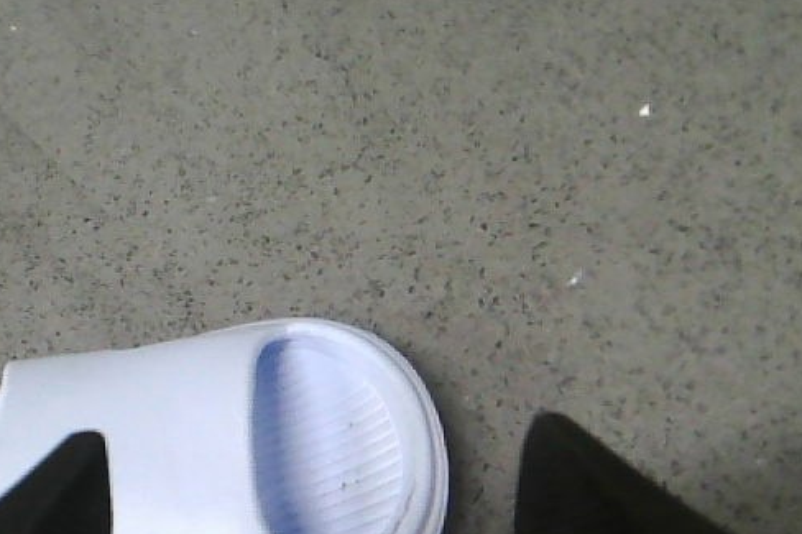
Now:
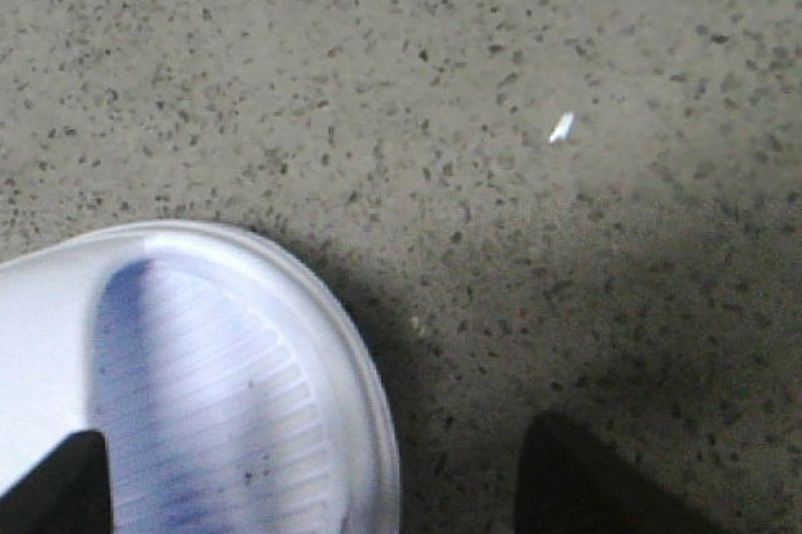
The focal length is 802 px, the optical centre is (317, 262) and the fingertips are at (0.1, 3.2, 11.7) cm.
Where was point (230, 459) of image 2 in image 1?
[332, 474]
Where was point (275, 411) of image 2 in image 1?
[366, 441]
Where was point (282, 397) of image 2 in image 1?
[372, 431]
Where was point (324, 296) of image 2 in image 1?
[408, 369]
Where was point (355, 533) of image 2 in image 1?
[415, 511]
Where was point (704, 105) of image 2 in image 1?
[670, 269]
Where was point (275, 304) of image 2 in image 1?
[373, 370]
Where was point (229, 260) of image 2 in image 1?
[345, 340]
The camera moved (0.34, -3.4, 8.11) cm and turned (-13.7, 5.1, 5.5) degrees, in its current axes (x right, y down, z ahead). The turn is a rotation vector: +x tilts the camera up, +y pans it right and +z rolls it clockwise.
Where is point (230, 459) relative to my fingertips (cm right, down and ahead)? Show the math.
Same point in image 1: (332, 474)
Lens distortion: small
With the camera's turn undone = (332, 474) rotated by (13.7, -5.1, -5.5) degrees = (272, 279)
Parallax in y = 279 - 459 = -180 px
Pixels from centre = 279 - 262 = 17 px
Depth = (focal length × move down - pixels from centre × move ahead) / parallax = (802 × (-3.4) - 17 × 8.11) / (-180) = (-2726.8 - 137.87) / (-180) = -2864.67 / (-180) = 15.9 cm
Right of the camera = (x - centre x) × depth / focal length = (230 - 317) × 15.9 / 802 = -1.7 cm
Down from the camera = (y - centre y) × depth / focal length = (459 - 262) × 15.9 / 802 = 3.9 cm
Offset = (right, down, depth) - fingertips = (-1.7, 3.9, 15.9) - (0.1, 3.2, 11.7) = (-1.8, 0.7, 4.2) cm
Would the fingertips close on that exact spot? no
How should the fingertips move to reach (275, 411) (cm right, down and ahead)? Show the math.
Same point in image 1: (366, 441)
Lens distortion: small
With the camera's turn undone = (366, 441) rotated by (13.7, -5.1, -5.5) degrees = (301, 244)
Parallax in y = 244 - 411 = -167 px
Pixels from centre = 244 - 262 = -18 px
Depth = (focal length × move down - pixels from centre × move ahead) / parallax = (802 × (-3.4) - (-18) × 8.11) / (-167) = (-2726.8 - (-145.98)) / (-167) = -2580.82 / (-167) = 15.5 cm
Right of the camera = (x - centre x) × depth / focal length = (275 - 317) × 15.5 / 802 = -0.8 cm
Down from the camera = (y - centre y) × depth / focal length = (411 - 262) × 15.5 / 802 = 2.9 cm
Offset = (right, down, depth) - fingertips = (-0.8, 2.9, 15.5) - (0.1, 3.2, 11.7) = (-0.9, -0.3, 3.8) cm
Would the fingertips close on that exact spot? no
